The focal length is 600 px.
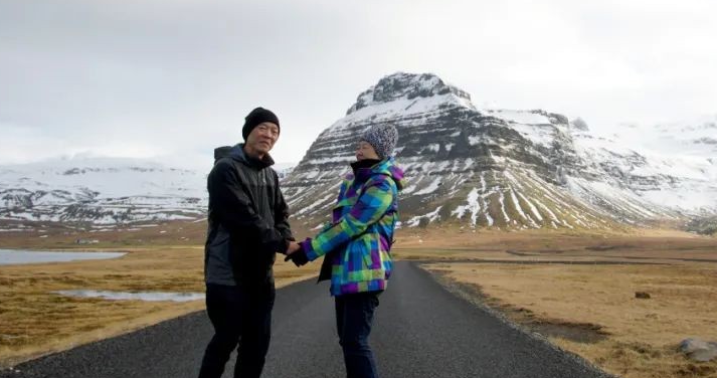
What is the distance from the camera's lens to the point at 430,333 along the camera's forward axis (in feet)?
50.4

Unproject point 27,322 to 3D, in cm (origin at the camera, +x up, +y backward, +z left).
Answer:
(-499, -2228, 1239)

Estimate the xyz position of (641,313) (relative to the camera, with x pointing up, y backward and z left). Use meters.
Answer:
(-5.09, -24.69, -11.56)

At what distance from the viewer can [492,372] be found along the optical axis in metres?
10.2

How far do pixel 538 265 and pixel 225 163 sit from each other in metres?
69.1

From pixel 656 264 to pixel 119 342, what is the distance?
246 ft

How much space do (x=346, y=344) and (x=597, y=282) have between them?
4272 cm

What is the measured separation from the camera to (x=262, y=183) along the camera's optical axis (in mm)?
6577

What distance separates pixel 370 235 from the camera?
6.27m

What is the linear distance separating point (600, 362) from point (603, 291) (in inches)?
1042

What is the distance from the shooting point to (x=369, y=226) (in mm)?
6209

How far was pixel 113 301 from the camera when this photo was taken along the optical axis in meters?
31.5

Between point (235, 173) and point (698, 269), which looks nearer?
point (235, 173)

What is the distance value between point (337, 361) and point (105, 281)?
40.9 meters

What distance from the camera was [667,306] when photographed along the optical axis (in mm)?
28012

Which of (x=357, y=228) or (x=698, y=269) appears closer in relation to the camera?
(x=357, y=228)

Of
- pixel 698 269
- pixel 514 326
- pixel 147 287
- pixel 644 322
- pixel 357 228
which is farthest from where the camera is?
pixel 698 269

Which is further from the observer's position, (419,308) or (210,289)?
(419,308)

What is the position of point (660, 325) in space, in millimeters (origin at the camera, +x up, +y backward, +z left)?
(-4670, -20678, -10326)

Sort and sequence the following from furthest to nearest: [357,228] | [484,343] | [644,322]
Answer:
[644,322], [484,343], [357,228]

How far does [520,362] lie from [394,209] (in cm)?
616

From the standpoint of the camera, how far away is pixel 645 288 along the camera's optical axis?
1569 inches

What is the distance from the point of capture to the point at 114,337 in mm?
14657
